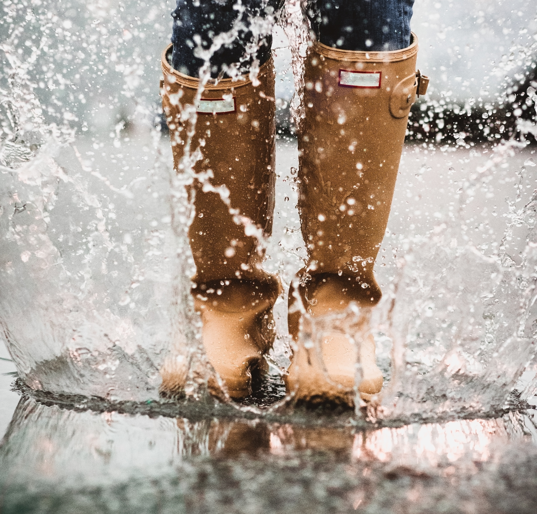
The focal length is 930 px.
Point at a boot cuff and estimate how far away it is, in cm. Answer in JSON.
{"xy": [211, 82], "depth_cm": 104.6}
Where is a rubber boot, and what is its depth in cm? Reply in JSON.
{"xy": [347, 203], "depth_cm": 108.8}
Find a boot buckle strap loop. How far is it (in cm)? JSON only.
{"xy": [403, 96], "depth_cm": 105.4}
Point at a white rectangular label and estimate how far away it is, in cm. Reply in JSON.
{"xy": [359, 79], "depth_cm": 103.0}
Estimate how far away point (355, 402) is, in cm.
103.0
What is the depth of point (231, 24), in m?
1.020
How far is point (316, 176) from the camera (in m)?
1.090
